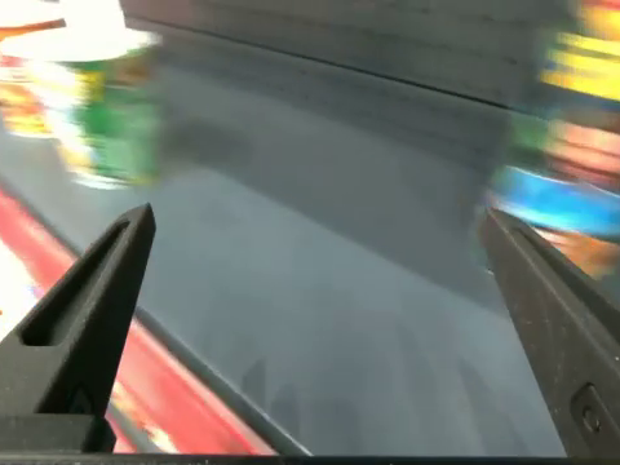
[request] I'd like to know which is nearer the camera: the green cup @ (111, 110) or the shelf board @ (305, 322).
[reply] shelf board
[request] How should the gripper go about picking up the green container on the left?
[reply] Close around its sides gently and keep it upright while lifting.
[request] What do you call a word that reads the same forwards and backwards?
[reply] A palindrome
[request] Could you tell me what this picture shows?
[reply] A blurry view between two dark gripper fingers shows a grey shelf with a red front edge, colourful containers at the upper left and a stack of multicoloured items at the right.
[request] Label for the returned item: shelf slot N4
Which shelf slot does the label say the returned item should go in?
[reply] The label says it should go in shelf slot N4.
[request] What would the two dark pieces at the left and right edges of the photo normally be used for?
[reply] Gripping and picking things up
